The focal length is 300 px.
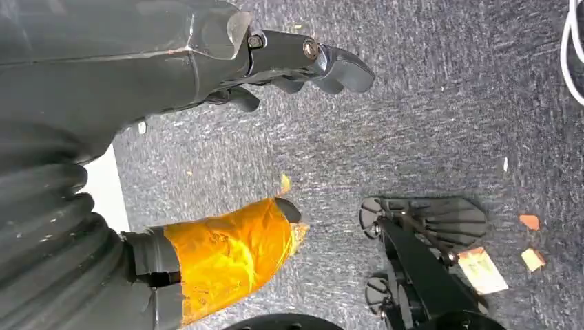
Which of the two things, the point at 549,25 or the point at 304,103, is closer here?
the point at 549,25

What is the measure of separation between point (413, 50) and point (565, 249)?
1.295 ft

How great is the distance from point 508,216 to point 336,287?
37.6 cm

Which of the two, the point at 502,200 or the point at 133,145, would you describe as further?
the point at 133,145

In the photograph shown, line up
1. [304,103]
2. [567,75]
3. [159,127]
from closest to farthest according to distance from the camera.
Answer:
[567,75] < [304,103] < [159,127]

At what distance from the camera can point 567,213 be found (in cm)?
43.5

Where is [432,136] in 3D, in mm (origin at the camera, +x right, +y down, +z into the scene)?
(239, -53, 517)

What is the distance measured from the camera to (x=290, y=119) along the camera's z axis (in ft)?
2.190

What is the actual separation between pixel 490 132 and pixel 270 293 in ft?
2.069

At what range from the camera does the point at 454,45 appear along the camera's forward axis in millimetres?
479

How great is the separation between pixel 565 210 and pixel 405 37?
37.1 centimetres

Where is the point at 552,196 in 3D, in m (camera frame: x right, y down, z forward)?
(0.388, 0.045, 0.442)

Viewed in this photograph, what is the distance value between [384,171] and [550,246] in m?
0.278

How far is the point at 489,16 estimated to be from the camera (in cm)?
45.0

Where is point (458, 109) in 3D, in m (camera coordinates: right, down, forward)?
(0.270, -0.095, 0.490)

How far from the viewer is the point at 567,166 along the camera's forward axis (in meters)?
0.427

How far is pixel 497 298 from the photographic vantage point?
0.502m

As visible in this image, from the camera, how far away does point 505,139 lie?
0.461 metres

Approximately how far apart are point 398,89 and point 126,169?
978mm

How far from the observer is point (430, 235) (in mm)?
520

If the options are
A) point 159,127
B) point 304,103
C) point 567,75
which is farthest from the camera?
point 159,127

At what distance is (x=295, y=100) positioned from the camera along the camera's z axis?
2.142 feet

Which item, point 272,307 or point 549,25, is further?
point 272,307
